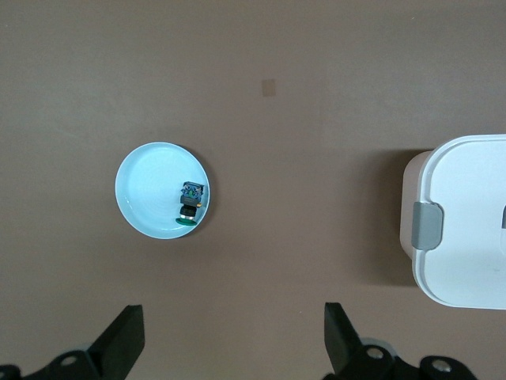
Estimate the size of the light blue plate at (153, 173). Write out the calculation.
Actual span ≈ 18.3 cm
Edges: (162, 142), (162, 238)
Span in the image = 238 − 142 = 96 px
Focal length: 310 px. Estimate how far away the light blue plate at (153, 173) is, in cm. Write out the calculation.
Distance = focal length × actual span / span in the image = 310 × 18.3 / 96 = 59.1 cm
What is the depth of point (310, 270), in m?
0.591
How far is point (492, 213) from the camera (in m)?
0.396
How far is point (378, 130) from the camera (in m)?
0.540
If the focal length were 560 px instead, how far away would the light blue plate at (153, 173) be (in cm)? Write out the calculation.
Distance = focal length × actual span / span in the image = 560 × 18.3 / 96 = 106.8 cm
